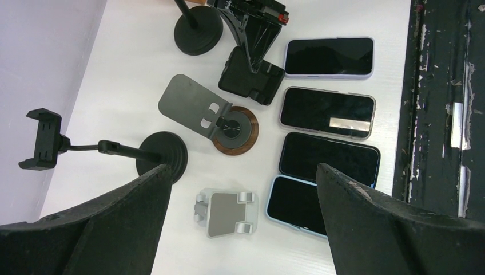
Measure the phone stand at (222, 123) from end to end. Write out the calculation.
Actual size ≈ 17.6 cm
Edge pixels: (165, 91), (255, 142)
Apparent size = sqrt((255 - 165)^2 + (142 - 91)^2) = 103 px
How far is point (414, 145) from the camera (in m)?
0.375
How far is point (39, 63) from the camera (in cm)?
53.2
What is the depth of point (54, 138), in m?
0.303
